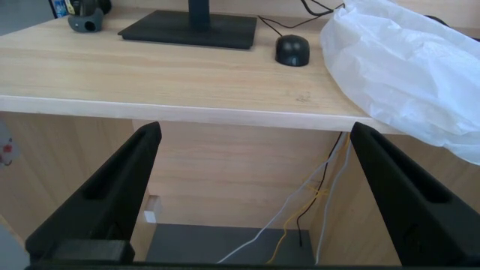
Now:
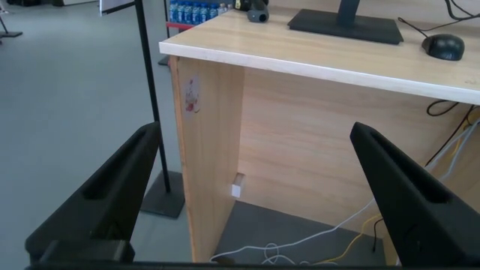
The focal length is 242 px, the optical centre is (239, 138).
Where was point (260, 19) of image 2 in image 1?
[88, 28]
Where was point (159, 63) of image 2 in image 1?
hidden
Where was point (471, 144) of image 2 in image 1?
hidden
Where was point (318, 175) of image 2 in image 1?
[233, 182]
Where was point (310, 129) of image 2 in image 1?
[213, 138]
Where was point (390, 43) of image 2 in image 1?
[240, 48]
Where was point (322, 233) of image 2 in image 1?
[251, 239]
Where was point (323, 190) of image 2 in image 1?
[243, 196]
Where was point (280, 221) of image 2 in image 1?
[206, 235]
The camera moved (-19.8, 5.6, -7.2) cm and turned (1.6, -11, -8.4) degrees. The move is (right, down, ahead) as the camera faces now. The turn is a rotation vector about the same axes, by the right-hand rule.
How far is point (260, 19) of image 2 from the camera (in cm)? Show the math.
Same point in image 1: (88, 28)
Lens distortion: small
Corrected for the turn = (88, 28) rotated by (-1.6, 11, 8.4) degrees = (162, 29)
Parallax in x = 162 - 260 = -98 px
Pixels from centre = 162 - 239 = -77 px
Depth = (focal length · move right - pixels from centre · move ahead) / parallax = (242 · (-19.8) - (-77) · (-7.2)) / (-98) = (-4791.6 - 554.4) / (-98) = -5346 / (-98) = 54.6 cm
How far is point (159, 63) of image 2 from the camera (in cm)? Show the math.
Same point in image 1: hidden, so can't triangulate
Estimated depth ≈ 234.4 cm
